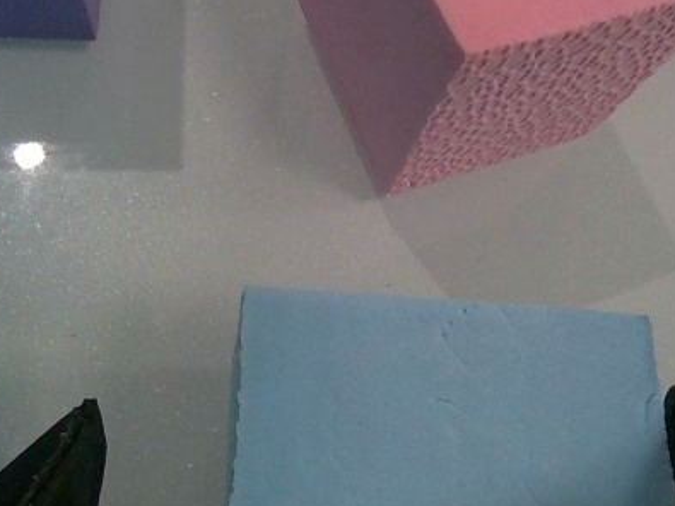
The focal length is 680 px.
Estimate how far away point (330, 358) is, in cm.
9.2
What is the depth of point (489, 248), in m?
0.172
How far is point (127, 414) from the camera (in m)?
0.149
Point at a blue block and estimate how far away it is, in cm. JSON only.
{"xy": [451, 470], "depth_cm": 8.8}
